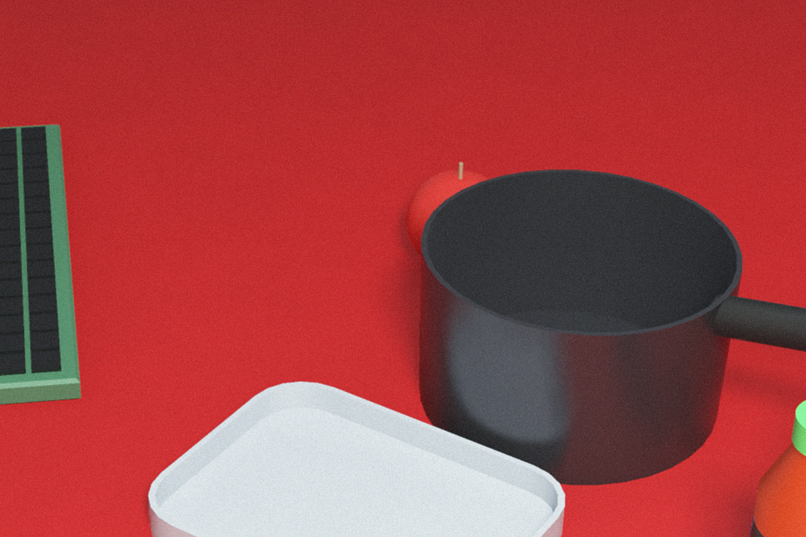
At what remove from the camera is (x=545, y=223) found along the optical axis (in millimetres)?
1157

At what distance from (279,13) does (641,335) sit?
0.618 m

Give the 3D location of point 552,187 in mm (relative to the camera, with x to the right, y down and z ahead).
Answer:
(85, -46, 1146)

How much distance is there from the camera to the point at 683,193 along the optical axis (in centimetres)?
131.9

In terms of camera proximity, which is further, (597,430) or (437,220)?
(437,220)

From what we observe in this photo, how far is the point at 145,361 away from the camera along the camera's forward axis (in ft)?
3.727

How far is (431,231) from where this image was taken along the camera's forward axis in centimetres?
109.1

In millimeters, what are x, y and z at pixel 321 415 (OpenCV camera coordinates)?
(-44, 79, 1092)

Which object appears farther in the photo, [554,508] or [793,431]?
[554,508]

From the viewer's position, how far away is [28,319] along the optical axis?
1.143m

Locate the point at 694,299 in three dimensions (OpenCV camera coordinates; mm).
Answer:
(163, 18, 1135)

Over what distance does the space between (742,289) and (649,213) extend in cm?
11.3

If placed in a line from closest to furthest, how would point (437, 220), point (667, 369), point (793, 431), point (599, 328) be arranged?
point (793, 431) → point (667, 369) → point (437, 220) → point (599, 328)

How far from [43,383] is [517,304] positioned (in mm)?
278

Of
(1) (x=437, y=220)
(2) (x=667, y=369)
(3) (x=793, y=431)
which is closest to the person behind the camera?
(3) (x=793, y=431)

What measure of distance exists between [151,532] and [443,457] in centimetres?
16.0

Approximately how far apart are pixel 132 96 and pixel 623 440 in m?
0.524

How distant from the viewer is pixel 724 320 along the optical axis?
1.028 m

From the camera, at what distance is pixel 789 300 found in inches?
47.70

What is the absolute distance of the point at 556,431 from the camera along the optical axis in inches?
40.72

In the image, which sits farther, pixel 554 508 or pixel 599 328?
pixel 599 328

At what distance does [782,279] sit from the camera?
1.232 m

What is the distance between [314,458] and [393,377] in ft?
0.298
